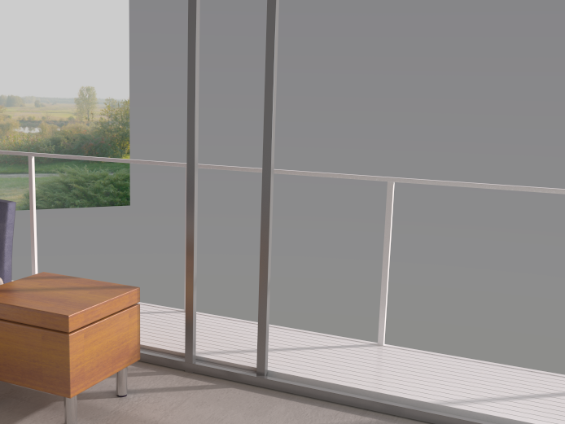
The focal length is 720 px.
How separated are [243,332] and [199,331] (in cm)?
27

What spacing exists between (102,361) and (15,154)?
247 centimetres

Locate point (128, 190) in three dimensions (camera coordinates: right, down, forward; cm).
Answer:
(-536, -74, 2482)

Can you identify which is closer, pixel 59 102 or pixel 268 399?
pixel 268 399

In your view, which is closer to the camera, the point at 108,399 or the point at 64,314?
the point at 64,314

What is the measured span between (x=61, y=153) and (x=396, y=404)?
2167 cm

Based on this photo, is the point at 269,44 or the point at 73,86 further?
the point at 73,86

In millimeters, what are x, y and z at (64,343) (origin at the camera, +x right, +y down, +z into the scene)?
(-962, 579, 3118)

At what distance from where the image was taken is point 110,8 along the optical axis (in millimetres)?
23610

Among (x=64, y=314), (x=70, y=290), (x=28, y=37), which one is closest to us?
(x=64, y=314)

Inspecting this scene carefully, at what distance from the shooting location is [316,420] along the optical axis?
347 cm

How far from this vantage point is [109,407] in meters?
3.49

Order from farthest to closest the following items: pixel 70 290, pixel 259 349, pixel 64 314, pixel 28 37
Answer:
pixel 28 37, pixel 259 349, pixel 70 290, pixel 64 314

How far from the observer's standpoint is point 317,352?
165 inches

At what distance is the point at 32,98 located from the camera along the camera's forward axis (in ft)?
75.0

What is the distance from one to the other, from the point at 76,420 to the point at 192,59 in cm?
187

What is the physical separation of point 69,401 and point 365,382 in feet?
4.94

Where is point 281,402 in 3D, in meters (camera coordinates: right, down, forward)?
(-0.01, 0.97, 3.65)

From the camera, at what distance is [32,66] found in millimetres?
22723

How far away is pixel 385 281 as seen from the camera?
4.29 metres

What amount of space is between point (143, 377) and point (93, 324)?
75 cm

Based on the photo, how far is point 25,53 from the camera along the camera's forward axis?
2256 cm

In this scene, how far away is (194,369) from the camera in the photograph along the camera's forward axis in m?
3.97
